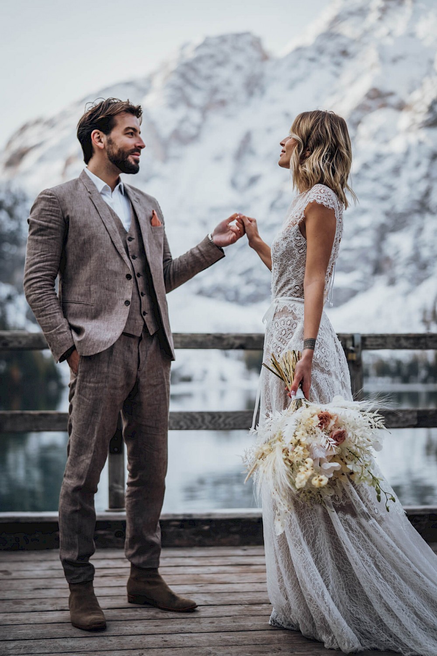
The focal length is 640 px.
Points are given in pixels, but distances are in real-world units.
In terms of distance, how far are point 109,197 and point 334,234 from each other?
0.87 m

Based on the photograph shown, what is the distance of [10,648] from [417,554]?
1.28m

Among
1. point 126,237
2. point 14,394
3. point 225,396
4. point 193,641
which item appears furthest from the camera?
point 225,396

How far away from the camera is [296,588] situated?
6.63 ft

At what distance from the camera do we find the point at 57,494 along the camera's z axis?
13070 mm

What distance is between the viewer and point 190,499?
13.2 meters

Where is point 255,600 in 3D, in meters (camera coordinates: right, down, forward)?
(0.14, 1.00, 2.33)

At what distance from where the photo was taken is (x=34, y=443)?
70.0 ft

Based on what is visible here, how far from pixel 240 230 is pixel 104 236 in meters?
0.56

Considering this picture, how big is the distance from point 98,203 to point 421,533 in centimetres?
210

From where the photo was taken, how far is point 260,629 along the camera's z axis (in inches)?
81.0

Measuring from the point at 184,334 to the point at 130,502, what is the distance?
93 cm

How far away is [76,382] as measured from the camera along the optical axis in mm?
2215

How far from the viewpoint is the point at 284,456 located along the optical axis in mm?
1817

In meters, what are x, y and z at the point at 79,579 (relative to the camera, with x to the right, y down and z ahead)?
(-0.47, 0.86, 2.17)

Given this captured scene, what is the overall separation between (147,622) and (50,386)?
56697mm

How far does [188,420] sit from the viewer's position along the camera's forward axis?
3.07 m

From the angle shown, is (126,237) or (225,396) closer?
(126,237)

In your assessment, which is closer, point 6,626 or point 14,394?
point 6,626

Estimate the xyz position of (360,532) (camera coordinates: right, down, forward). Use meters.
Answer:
(0.44, 0.64, 1.99)

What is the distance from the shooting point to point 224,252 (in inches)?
101

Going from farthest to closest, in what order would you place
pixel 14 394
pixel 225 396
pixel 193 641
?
pixel 225 396
pixel 14 394
pixel 193 641

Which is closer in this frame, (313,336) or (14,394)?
(313,336)
